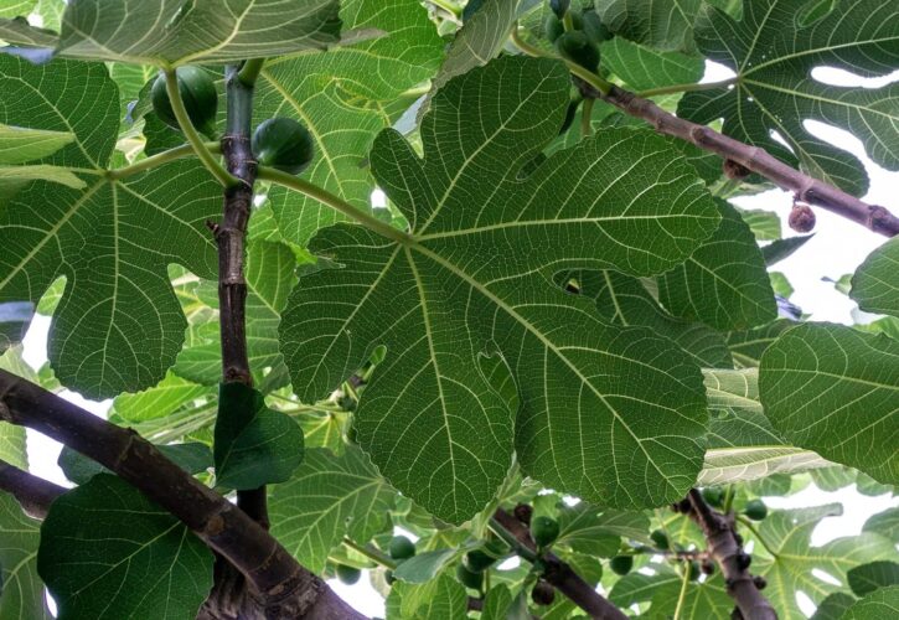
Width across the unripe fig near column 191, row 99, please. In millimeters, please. 32
